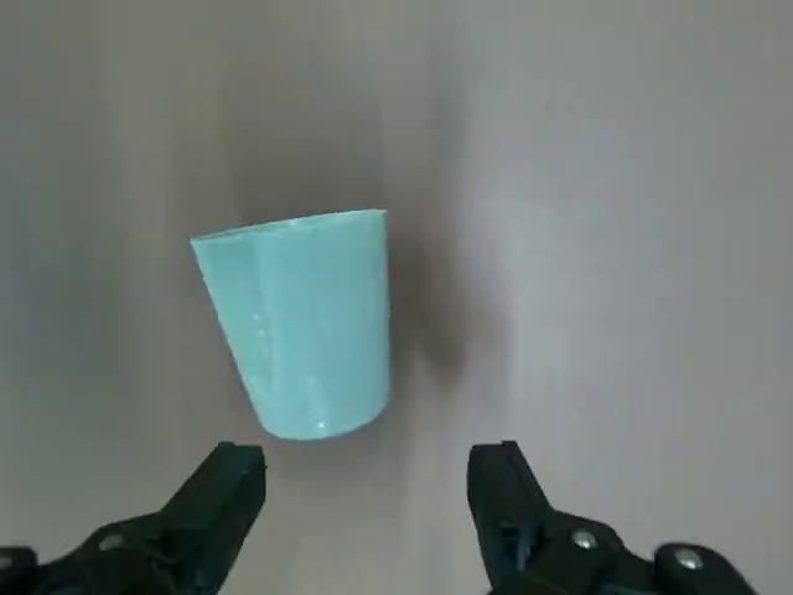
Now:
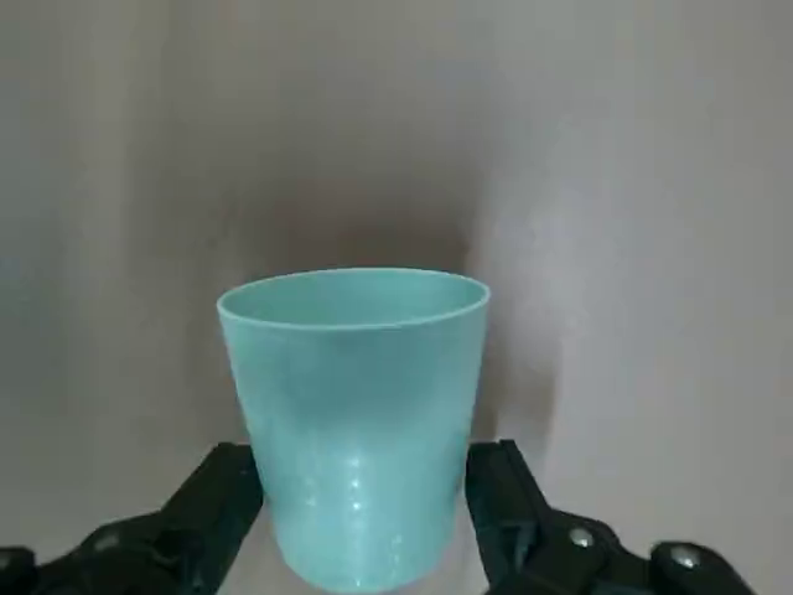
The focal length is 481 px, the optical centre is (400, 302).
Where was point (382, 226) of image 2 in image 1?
[320, 182]
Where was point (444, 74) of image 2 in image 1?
[351, 62]
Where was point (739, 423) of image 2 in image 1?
[612, 300]
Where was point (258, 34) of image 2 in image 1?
[209, 49]
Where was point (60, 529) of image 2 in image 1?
[107, 450]
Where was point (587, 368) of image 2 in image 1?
[490, 272]
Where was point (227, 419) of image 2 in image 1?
[223, 347]
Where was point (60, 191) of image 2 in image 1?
[76, 188]
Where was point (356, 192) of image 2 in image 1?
[297, 160]
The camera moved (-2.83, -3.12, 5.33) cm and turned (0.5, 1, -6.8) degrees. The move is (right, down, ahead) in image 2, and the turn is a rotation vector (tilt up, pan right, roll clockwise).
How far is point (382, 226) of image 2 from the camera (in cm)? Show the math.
In image 1: (320, 182)
Lens distortion: small
Without the rotation = (320, 182) rotated by (-0.5, -1, 6.8) degrees = (326, 177)
Parallax in x = 326 − 382 = -56 px
Pixels from centre = 326 − 400 = -74 px
Depth = (focal length × move right − pixels from centre × move ahead) / parallax = (481 × (-2.83) − (-74) × 5.33) / (-56) = (-1361.23 − (-394.42)) / (-56) = -966.81 / (-56) = 17.3 cm
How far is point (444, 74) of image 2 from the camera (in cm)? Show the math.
In image 1: (351, 62)
Lens distortion: small
Without the rotation = (351, 62) rotated by (-0.5, -1, 6.8) degrees = (371, 62)
Parallax in x = 371 − 444 = -73 px
Pixels from centre = 371 − 400 = -29 px
Depth = (focal length × move right − pixels from centre × move ahead) / parallax = (481 × (-2.83) − (-29) × 5.33) / (-73) = (-1361.23 − (-154.57)) / (-73) = -1206.66 / (-73) = 16.5 cm
